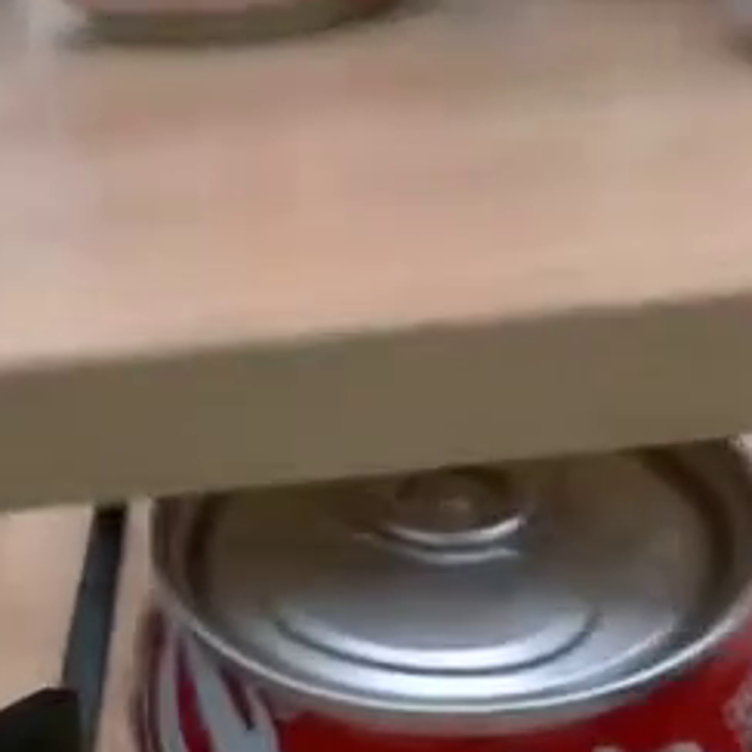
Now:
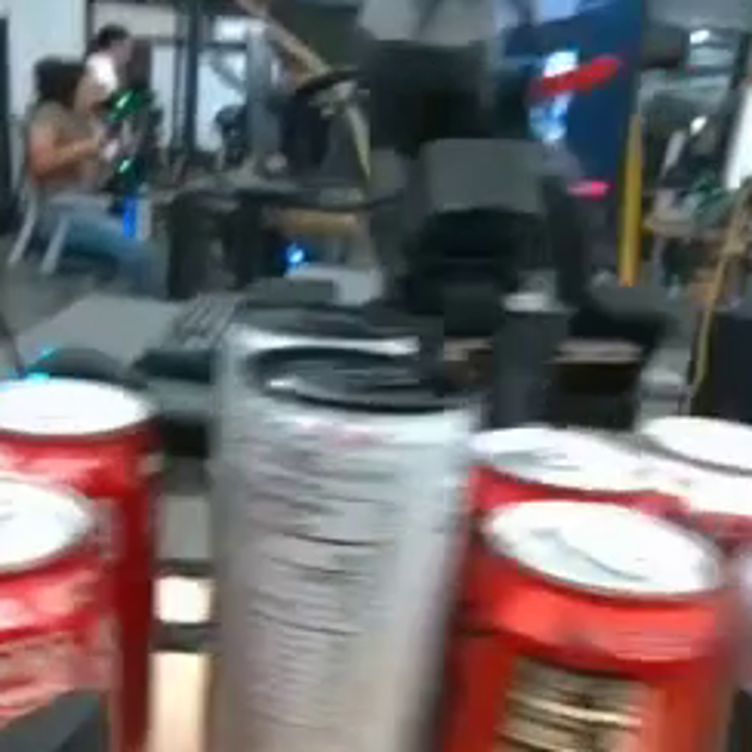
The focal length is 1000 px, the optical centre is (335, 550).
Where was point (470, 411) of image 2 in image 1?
moved
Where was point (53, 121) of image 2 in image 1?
out of view
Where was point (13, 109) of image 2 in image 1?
out of view
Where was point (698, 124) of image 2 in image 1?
out of view
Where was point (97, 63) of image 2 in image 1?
out of view
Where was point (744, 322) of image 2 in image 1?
out of view
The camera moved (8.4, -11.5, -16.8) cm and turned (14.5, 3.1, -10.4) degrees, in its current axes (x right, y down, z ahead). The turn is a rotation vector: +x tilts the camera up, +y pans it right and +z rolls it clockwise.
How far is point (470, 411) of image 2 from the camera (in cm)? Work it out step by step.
In image 1: it moved, so can't triangulate
Estimated depth ~ 22.5 cm
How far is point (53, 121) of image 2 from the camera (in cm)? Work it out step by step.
In image 1: out of view, so can't triangulate
Estimated depth ~ 445.7 cm
